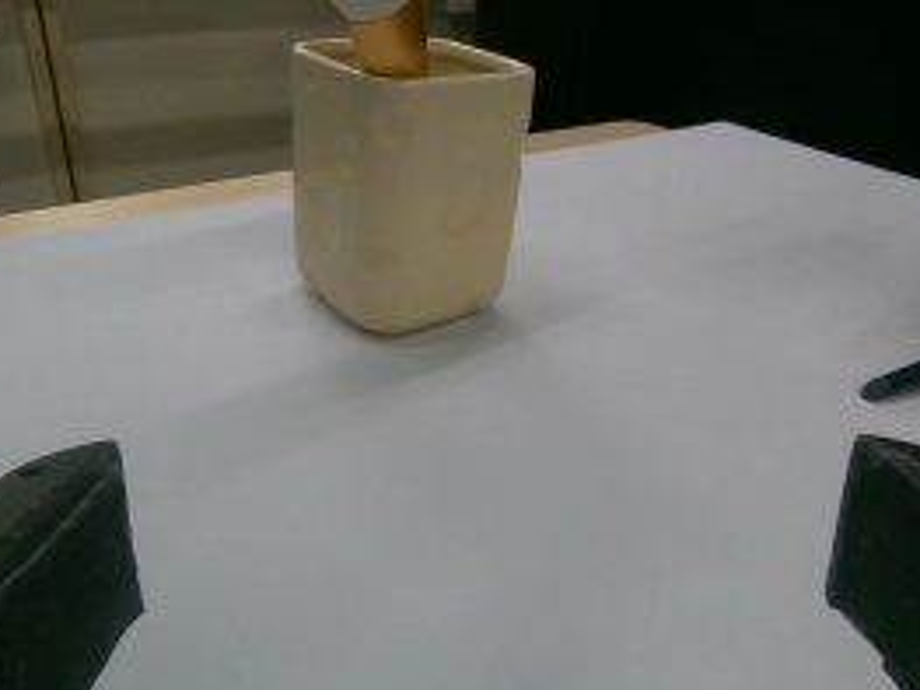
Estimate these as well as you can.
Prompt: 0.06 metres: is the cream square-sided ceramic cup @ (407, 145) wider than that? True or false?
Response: true

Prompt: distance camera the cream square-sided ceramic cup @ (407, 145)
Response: I'd estimate 0.284 metres.

